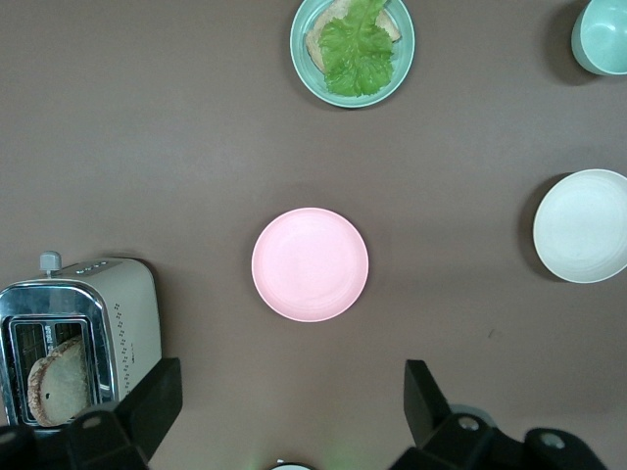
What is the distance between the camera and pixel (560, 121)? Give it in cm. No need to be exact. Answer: 64 cm
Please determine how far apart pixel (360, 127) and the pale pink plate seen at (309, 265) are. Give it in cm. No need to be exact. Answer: 25 cm
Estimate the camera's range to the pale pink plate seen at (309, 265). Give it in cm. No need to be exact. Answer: 66 cm
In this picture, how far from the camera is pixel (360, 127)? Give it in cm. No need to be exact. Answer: 64 cm
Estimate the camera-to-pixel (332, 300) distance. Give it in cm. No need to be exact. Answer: 67 cm
